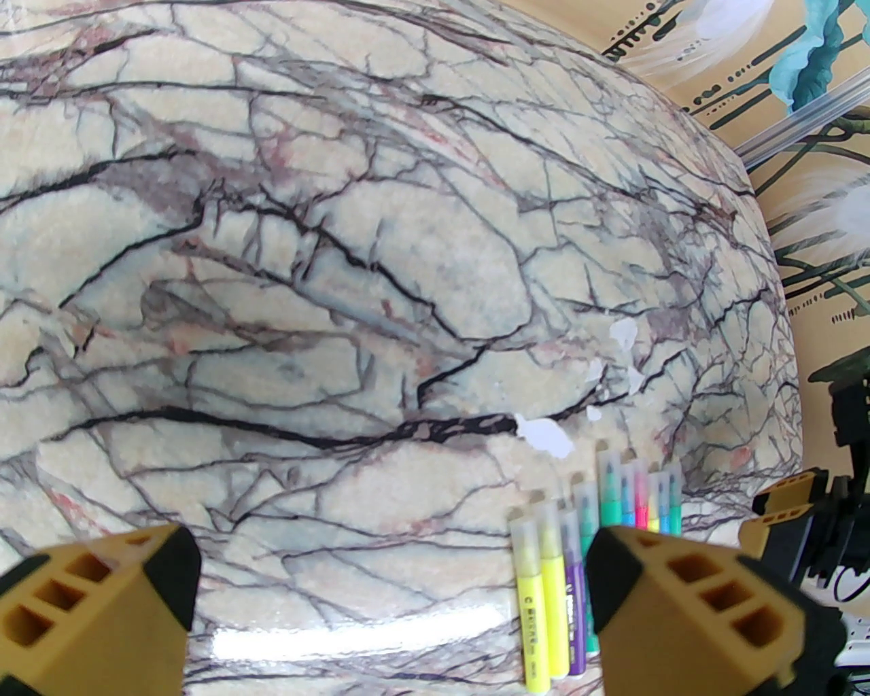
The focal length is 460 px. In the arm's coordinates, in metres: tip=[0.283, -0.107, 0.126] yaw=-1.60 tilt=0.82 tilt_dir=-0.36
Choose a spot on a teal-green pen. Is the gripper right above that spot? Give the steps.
Teal-green pen: at (608, 460)
Where the gripper would land: (287, 501)
Gap right in the image ≈ 0.210 m
Gap up in the image ≈ 0.013 m
Image right, in the arm's axes = (cos(yaw), sin(yaw)) = (cos(-1.60), sin(-1.60)) = (-0.029, -1.000)
Image up, in the arm's axes = (-sin(yaw), cos(yaw)) = (1.000, -0.029)
Move = gap right × image right + gap up × image up = 0.210 × (-0.029, -1.000) + 0.013 × (1.000, -0.029) = (0.007, -0.210) m
Goal = tip + move = (0.283, -0.107) + (0.007, -0.210) = (0.290, -0.317) m
Distance to move = √(0.007² + (-0.210)²) = 0.210 m
Lined up (within 0.02 m)? 0.210 ≥ 0.02, so no
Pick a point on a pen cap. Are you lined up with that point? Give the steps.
Pen cap: at (524, 530)
Where the gripper would land: (287, 501)
Gap right in the image ≈ 0.130 m
Gap up in the image ≈ -0.023 m
Image right, in the arm's axes = (cos(yaw), sin(yaw)) = (cos(-1.60), sin(-1.60)) = (-0.029, -1.000)
Image up, in the arm's axes = (-sin(yaw), cos(yaw)) = (1.000, -0.029)
Move = gap right × image right + gap up × image up = 0.130 × (-0.029, -1.000) + (-0.023) × (1.000, -0.029) = (-0.027, -0.129) m
Goal = tip + move = (0.283, -0.107) + (-0.027, -0.129) = (0.256, -0.236) m
Distance to move = √((-0.027)² + (-0.129)²) = 0.132 m
Lined up (within 0.02 m)? 0.132 ≥ 0.02, so no
